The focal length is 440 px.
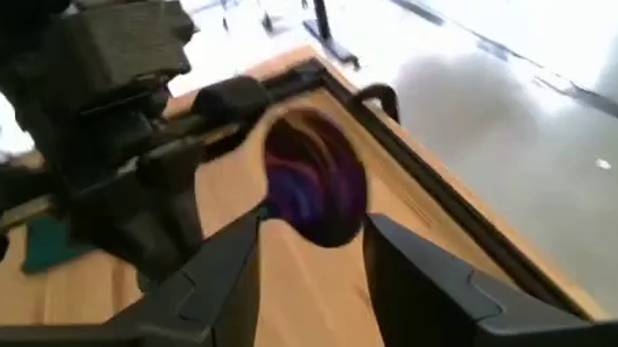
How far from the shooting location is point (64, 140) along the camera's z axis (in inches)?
7.75

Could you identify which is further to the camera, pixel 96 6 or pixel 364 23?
pixel 364 23

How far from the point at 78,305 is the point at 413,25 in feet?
10.18

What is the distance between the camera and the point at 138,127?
20.3cm

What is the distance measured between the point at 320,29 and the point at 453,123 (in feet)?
4.39

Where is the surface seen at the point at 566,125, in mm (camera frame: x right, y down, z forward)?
(1179, -225, 2137)

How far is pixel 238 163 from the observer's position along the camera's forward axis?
69.8cm

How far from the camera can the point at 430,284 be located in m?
0.07

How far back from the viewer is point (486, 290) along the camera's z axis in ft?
0.24

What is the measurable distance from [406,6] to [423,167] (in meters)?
3.20

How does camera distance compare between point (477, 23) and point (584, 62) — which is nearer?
point (584, 62)

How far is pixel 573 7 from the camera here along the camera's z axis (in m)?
3.01

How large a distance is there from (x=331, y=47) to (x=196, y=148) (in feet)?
10.08

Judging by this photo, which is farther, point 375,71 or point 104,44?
point 375,71

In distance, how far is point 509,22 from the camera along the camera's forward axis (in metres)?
3.00

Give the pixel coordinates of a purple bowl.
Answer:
(316, 183)

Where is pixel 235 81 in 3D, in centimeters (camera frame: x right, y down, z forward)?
(-4.1, -5.2, 24.6)

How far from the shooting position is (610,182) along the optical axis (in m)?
1.83
